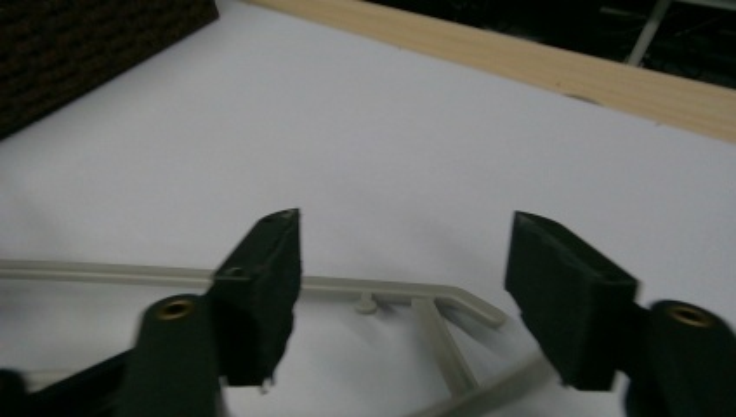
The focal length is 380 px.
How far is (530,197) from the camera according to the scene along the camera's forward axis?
21.1 centimetres

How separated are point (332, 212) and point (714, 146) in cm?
22.7

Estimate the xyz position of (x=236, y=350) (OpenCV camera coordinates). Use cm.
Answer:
(-2.4, 2.6, 7.1)

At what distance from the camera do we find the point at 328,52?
325 mm

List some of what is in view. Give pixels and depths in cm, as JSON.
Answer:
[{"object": "straight bar", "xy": [382, 289], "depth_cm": 18.1}]

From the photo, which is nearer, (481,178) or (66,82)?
(481,178)

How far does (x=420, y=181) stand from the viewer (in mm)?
226

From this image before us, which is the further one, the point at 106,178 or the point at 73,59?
the point at 73,59

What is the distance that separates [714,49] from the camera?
1380mm

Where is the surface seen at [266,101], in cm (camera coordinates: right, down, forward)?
(-7.7, -8.3, 29.0)

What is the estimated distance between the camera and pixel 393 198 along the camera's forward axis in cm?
22.0

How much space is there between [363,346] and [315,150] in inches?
5.28

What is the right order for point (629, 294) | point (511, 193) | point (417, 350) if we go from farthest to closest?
1. point (511, 193)
2. point (417, 350)
3. point (629, 294)

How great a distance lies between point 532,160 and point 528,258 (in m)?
0.153

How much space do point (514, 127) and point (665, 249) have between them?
109mm

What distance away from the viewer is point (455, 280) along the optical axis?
0.608ft

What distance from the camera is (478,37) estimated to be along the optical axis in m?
0.355

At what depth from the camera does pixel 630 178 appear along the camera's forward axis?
0.212 m
